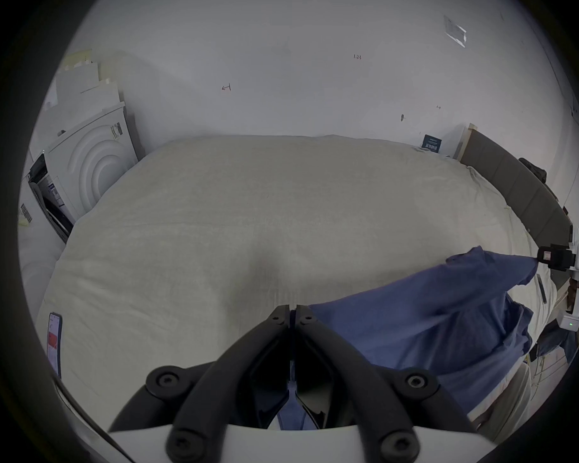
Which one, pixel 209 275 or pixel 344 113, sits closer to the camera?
pixel 209 275

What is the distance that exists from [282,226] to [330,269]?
0.128m

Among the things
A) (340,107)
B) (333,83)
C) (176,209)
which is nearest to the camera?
(176,209)

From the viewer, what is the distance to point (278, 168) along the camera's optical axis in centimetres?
54.0

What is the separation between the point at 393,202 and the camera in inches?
17.26

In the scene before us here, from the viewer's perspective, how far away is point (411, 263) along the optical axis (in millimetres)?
306

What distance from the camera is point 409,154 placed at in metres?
0.735

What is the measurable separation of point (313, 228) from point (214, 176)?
347mm

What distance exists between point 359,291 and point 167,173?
2.182ft

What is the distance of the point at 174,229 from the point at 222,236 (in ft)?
0.397

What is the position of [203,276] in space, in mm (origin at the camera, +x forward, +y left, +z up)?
(276, 144, -77)

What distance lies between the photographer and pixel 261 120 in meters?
0.814

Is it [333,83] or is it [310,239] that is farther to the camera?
[333,83]

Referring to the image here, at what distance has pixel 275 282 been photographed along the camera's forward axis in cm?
27.8

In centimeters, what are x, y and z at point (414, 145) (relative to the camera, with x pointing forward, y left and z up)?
(89.6, -81.5, 56.0)

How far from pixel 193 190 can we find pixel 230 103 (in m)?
0.616

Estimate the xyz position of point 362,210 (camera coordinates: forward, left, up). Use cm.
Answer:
(40.8, -17.4, 5.0)

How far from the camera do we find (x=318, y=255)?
317 millimetres

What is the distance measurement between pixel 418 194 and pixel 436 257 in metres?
0.256

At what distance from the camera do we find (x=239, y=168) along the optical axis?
534 millimetres

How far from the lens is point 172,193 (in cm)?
42.8

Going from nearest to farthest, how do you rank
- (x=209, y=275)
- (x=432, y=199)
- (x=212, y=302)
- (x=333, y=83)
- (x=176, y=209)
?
(x=212, y=302)
(x=209, y=275)
(x=176, y=209)
(x=432, y=199)
(x=333, y=83)

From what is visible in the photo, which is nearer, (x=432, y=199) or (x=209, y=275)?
(x=209, y=275)
